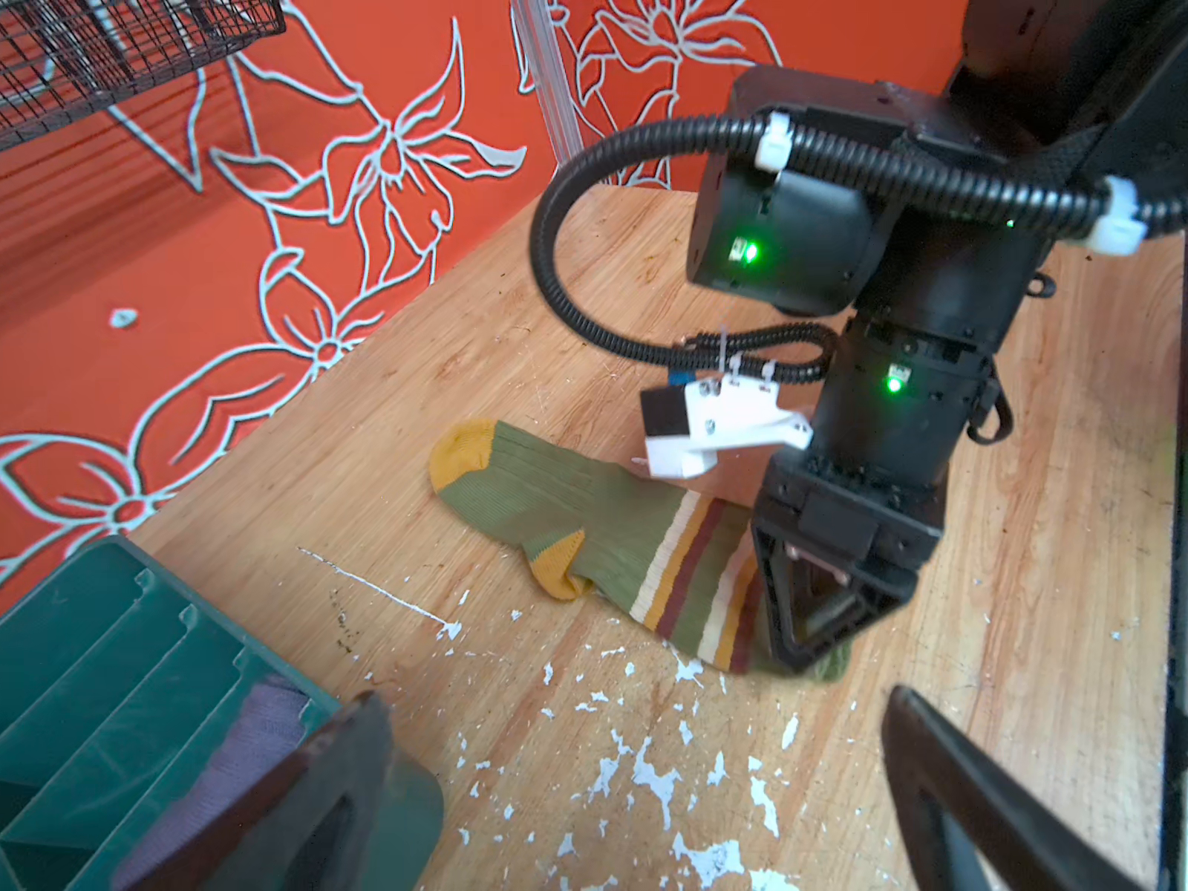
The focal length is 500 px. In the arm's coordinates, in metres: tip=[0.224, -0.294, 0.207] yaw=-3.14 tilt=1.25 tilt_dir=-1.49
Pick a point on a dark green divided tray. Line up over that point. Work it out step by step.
Dark green divided tray: pixel (65, 728)
Where the gripper would land: (721, 856)
Error right in the picture ≈ -0.376 m
Error up in the picture ≈ 0.064 m
Picture right, in the arm's axes = (cos(yaw), sin(yaw)) = (cos(-3.14), sin(-3.14)) = (-1.000, -0.002)
Picture up, in the arm's axes = (-sin(yaw), cos(yaw)) = (0.002, -1.000)
Move = error right × picture right + error up × picture up = -0.376 × (-1.000, -0.002) + 0.064 × (0.002, -1.000) = (0.376, -0.063) m
Goal = tip + move = (0.224, -0.294) + (0.376, -0.063) = (0.600, -0.357) m
Distance to move = √(0.376² + (-0.063)²) = 0.381 m
Lined up already (within 0.02 m)? 0.381 ≥ 0.02, so no
